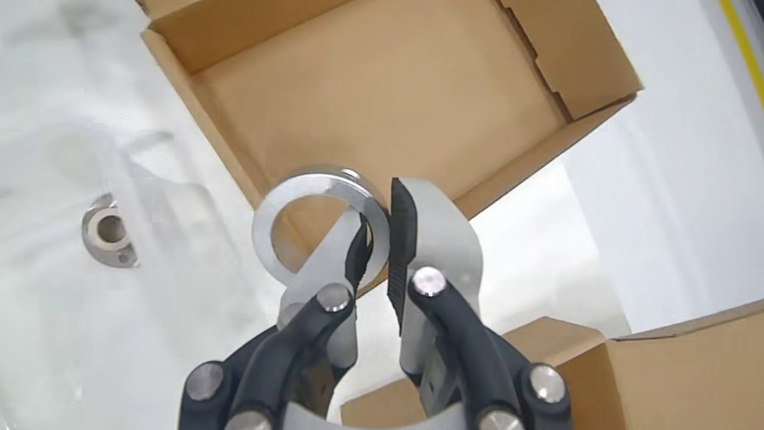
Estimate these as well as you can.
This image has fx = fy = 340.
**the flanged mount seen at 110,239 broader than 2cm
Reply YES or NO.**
YES

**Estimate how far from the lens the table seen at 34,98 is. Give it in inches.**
9.5in

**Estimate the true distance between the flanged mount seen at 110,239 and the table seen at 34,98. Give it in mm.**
123mm

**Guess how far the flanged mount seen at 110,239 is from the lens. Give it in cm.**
24.5cm

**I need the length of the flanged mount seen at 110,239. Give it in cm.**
5.0cm

